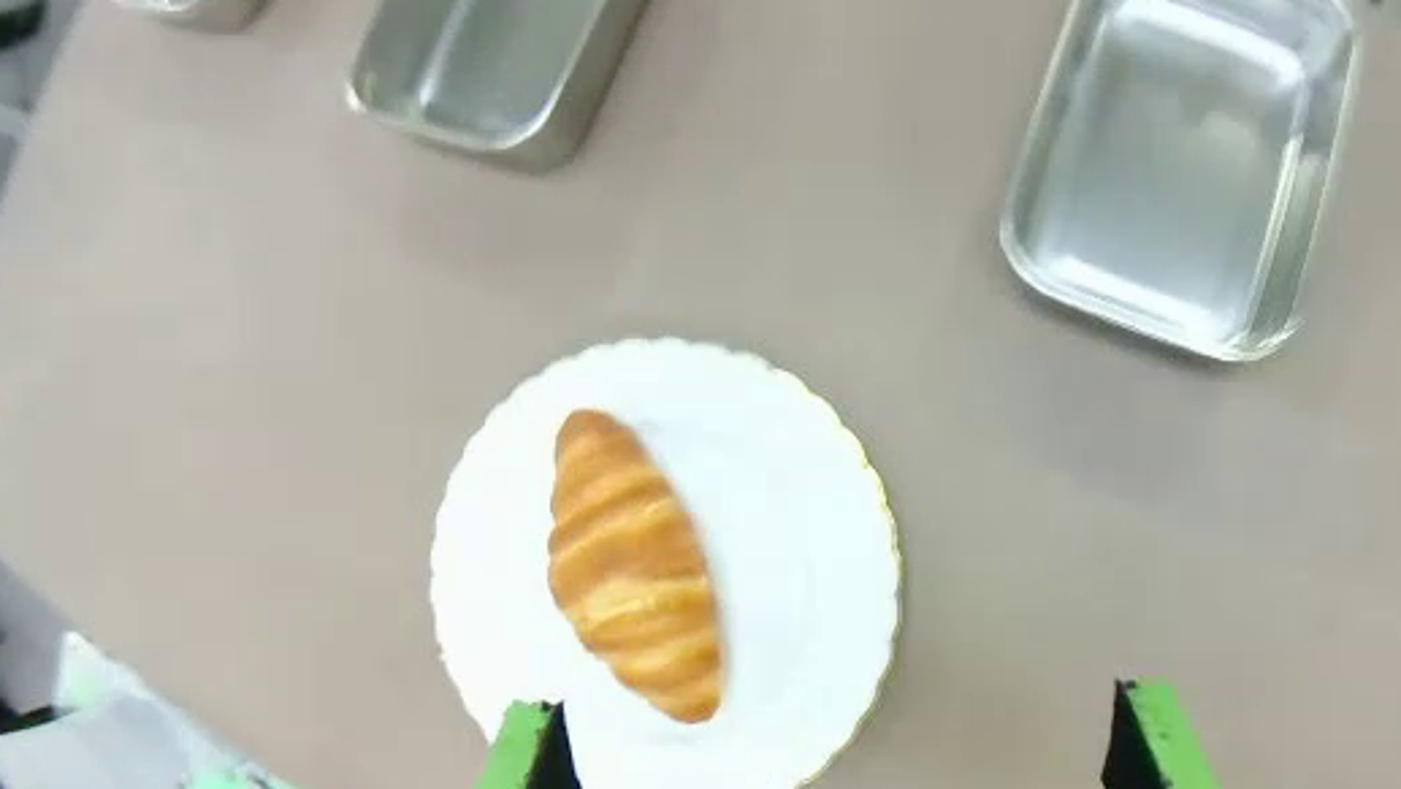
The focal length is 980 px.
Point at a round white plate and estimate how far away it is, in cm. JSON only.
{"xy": [779, 486], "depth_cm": 42.9}
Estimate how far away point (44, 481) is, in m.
0.526
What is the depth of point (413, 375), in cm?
47.5
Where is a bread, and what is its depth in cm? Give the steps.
Position in the image: (630, 576)
Edge pixels: (587, 411), (662, 711)
Apparent span = sqrt((662 - 587)^2 + (711 - 411)^2) = 309 px
Actual span: about 13.6 cm
Depth = focal length * actual span / apparent span = 980 * 13.6 / 309 = 43.1 cm
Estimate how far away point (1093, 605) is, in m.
0.411
